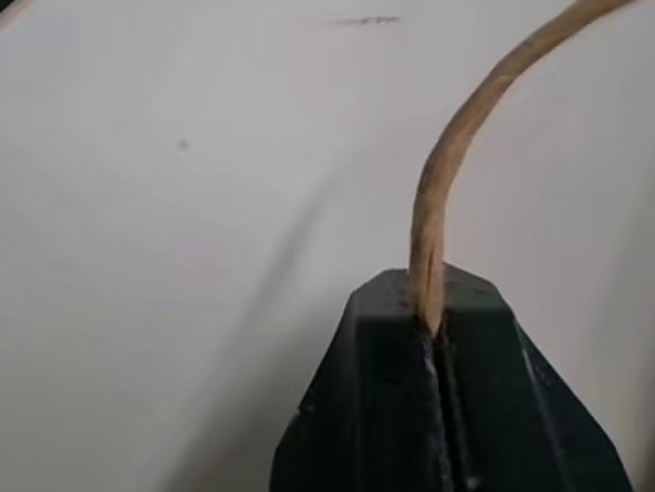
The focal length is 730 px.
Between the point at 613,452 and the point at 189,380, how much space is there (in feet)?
0.226

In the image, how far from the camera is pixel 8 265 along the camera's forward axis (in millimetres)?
108

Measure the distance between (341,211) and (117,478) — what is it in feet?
0.192

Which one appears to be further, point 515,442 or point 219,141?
point 219,141

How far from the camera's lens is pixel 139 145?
12.0 centimetres

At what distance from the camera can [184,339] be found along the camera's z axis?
0.117 meters

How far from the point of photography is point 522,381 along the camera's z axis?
0.068 meters

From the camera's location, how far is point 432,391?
2.66 inches

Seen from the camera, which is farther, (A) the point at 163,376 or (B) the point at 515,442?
(A) the point at 163,376

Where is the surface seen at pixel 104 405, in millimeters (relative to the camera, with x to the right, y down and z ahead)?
(-33, 24, 109)

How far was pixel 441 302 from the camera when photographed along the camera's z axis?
0.077 metres

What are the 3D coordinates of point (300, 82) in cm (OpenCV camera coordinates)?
(-0.5, -3.1, 13.6)

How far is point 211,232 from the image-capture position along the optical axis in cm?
12.2

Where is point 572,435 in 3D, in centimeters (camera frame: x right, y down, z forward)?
(2.2, 1.7, 6.6)

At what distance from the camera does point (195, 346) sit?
11.7 centimetres

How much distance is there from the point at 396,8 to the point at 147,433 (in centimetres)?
9.6

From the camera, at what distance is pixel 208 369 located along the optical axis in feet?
0.385

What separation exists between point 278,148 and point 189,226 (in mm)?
22

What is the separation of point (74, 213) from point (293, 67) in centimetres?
4.9

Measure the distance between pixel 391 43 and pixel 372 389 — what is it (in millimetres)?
98
